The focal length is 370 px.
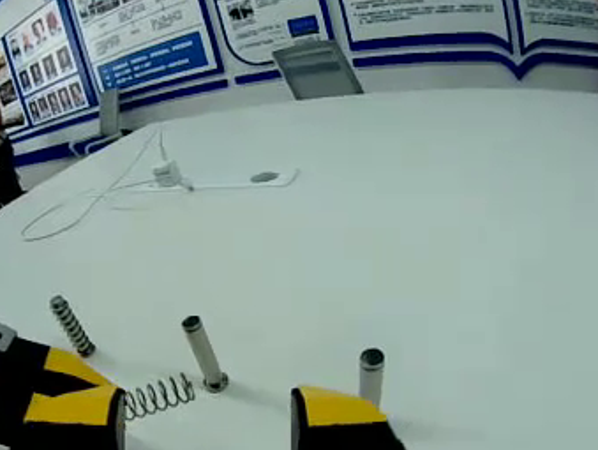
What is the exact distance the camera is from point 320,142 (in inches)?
26.20

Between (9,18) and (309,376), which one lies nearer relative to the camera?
(309,376)

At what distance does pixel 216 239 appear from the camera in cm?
40.4

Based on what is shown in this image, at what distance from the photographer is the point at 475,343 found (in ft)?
0.728

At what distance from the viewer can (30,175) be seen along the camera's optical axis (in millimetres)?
3452

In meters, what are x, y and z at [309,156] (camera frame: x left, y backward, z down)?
(-0.019, -0.603, -0.112)

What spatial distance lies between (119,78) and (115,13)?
0.540 meters

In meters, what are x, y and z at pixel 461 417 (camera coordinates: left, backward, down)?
(-0.099, -0.177, 0.106)

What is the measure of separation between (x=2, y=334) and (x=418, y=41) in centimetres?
220.1

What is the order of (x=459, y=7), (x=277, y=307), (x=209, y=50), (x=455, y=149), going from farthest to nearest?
(x=209, y=50) → (x=459, y=7) → (x=455, y=149) → (x=277, y=307)

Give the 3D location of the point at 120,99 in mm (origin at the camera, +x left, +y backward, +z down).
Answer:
(1388, -2596, -1019)

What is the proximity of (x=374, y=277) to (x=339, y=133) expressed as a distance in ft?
1.456

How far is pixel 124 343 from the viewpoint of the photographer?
268 mm

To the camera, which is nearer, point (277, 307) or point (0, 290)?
point (277, 307)

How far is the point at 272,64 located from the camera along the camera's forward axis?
7.094ft

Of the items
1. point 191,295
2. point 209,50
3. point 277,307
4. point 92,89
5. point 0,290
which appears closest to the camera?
point 277,307

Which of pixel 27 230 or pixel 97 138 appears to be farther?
pixel 97 138

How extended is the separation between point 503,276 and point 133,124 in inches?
116.92

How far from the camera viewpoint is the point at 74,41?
2380 millimetres

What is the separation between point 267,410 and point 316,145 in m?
0.511

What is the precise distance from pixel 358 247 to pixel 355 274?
41 millimetres

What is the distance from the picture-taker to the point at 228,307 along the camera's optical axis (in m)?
0.296

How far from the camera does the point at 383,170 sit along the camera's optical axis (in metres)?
0.499
